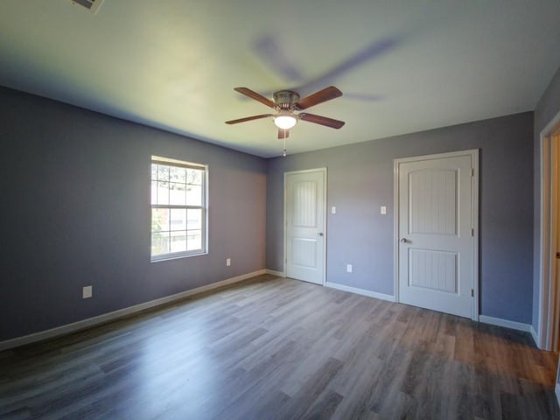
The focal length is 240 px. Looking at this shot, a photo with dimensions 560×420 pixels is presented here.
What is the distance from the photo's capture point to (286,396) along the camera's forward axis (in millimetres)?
1728

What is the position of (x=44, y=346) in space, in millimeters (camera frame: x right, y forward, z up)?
(-2276, 2324, -1322)

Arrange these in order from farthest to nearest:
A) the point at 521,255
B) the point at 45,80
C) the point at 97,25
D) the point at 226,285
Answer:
1. the point at 226,285
2. the point at 521,255
3. the point at 45,80
4. the point at 97,25

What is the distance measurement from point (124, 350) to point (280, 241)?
3.08 m

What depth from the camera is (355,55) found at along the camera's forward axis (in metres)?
1.72

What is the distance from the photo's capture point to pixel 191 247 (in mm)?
3869

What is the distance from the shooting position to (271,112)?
9.02 feet

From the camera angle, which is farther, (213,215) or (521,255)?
(213,215)

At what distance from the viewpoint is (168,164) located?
3.58m

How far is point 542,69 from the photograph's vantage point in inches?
73.5

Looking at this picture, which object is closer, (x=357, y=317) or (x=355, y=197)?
(x=357, y=317)

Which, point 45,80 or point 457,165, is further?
point 457,165

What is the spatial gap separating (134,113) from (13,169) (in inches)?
48.7

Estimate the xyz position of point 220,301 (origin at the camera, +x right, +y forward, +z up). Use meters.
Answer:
(-0.87, 3.50, -1.33)

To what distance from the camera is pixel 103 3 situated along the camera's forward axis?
1.33m

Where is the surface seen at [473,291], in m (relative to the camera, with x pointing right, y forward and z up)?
(2.37, 2.95, -1.00)

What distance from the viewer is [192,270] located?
3.79m

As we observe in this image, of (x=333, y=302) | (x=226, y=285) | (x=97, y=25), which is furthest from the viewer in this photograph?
(x=226, y=285)

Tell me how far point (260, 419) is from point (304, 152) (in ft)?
12.8

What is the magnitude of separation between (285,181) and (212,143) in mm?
1572

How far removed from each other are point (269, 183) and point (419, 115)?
2950 millimetres

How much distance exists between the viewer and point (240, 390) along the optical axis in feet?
5.85

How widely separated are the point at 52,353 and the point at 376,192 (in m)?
4.20
